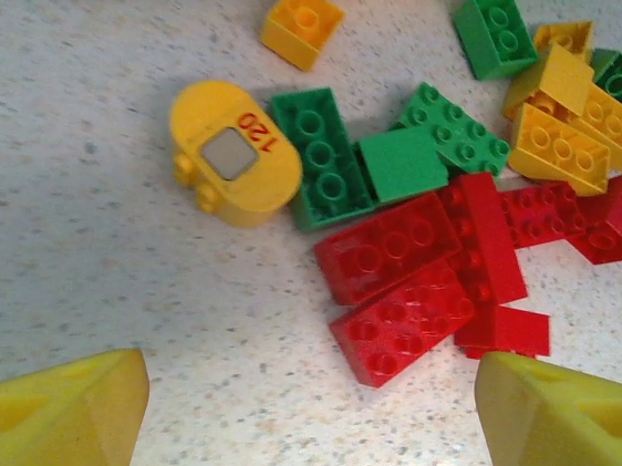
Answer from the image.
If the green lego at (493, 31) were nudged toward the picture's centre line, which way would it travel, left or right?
Left
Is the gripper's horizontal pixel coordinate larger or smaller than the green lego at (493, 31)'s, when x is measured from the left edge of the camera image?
Smaller
